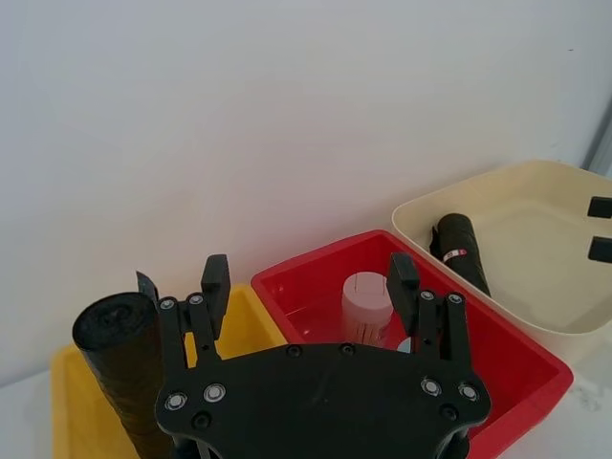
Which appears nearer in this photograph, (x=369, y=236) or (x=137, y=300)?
(x=137, y=300)

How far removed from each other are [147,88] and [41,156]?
0.10 meters

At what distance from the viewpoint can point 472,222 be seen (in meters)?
0.62

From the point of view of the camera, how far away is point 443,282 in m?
0.40

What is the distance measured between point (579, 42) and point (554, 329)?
486 millimetres

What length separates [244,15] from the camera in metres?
0.33

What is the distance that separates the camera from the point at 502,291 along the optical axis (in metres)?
0.50

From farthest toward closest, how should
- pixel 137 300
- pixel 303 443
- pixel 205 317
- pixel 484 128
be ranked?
1. pixel 484 128
2. pixel 137 300
3. pixel 205 317
4. pixel 303 443

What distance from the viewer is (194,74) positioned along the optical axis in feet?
1.07

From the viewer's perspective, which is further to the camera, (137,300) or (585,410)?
(585,410)

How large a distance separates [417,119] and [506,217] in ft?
0.91

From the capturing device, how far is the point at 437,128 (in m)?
0.53

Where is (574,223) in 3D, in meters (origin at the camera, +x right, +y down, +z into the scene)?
(0.446, -0.013, 0.616)

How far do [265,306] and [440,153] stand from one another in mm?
359

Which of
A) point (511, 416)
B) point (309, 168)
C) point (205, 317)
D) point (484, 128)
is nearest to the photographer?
point (205, 317)

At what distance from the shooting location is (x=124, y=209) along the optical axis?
35.3 centimetres

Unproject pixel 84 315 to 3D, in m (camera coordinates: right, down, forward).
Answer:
(-0.134, 0.051, 0.226)

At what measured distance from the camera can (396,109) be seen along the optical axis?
471 mm

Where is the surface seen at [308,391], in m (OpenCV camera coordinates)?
(0.001, 0.046, 0.108)

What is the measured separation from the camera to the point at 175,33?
0.30m

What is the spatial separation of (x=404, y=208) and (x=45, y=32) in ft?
1.42

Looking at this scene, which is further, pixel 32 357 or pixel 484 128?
pixel 484 128
